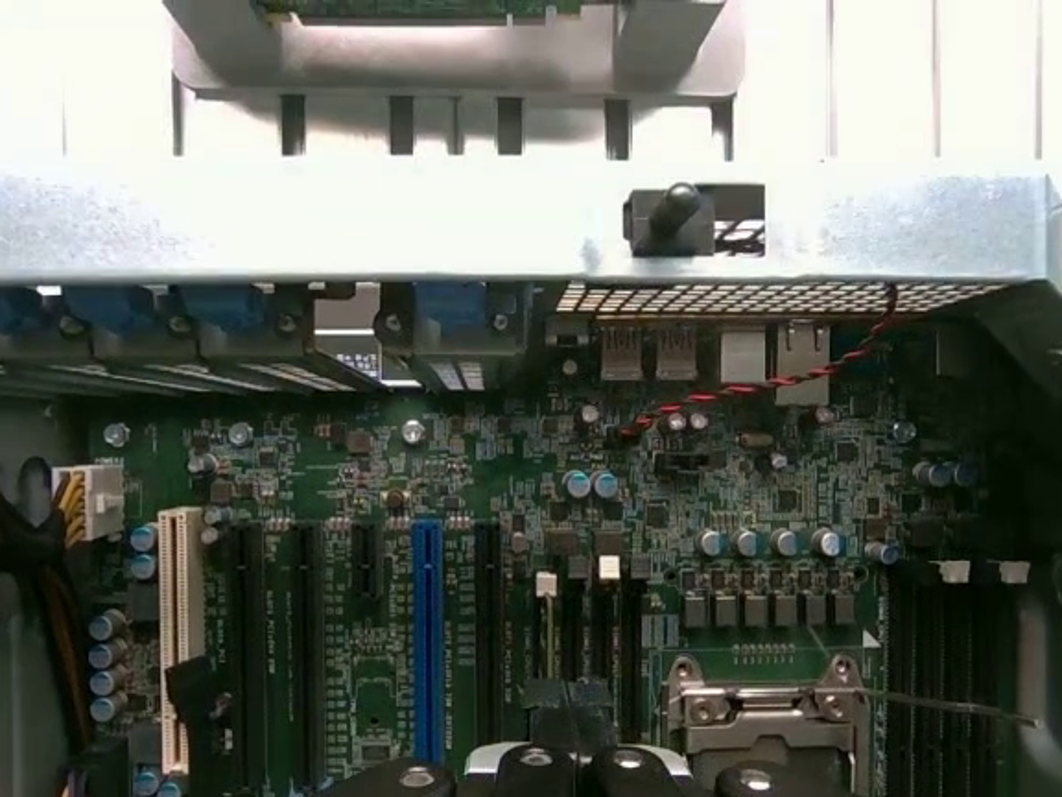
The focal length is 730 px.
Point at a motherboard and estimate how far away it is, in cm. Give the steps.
Location: (401, 572)
Edges: (96, 618), (968, 566)
Size in the image = √((968 − 96)² + (618 − 566)²) = 874 px
True size ≈ 28.9 cm
Depth = focal length × true size / size in the image = 730 × 28.9 / 874 = 24.1 cm
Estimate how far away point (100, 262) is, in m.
0.098
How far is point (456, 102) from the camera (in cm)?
26.4
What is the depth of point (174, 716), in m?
0.234
